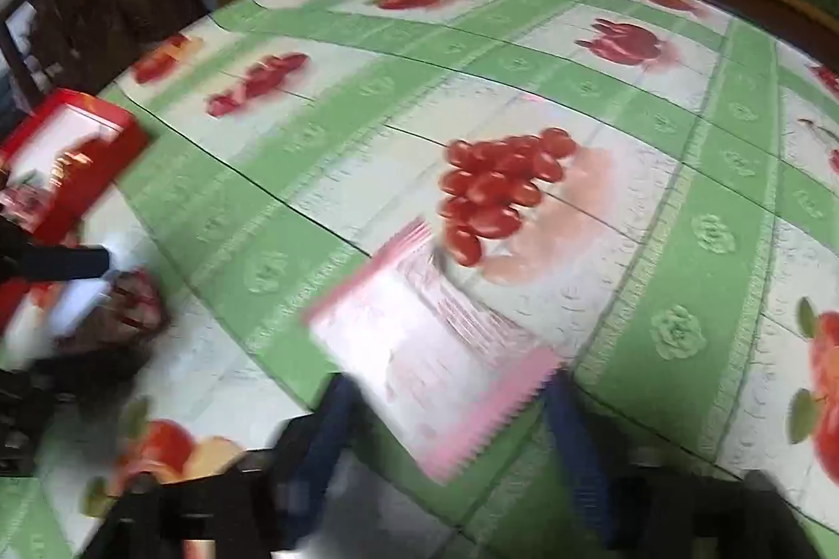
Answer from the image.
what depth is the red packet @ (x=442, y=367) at roughly 0.125 metres
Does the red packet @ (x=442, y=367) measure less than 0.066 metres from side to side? yes
